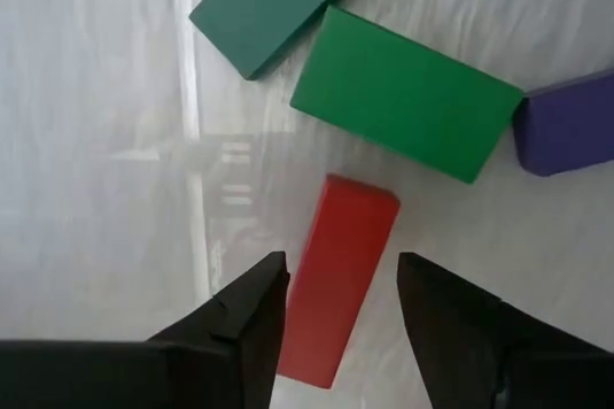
I want to know how far the green block near (407,90) is from the camera.
A. 11cm
B. 5cm
A
What depth would a depth sensor at the camera report for the red block near (339,277)?
A. 50cm
B. 13cm
C. 25cm
B
Let me know whether the red block near (339,277) exceeds 1.2cm in width.
A. Yes
B. No
A
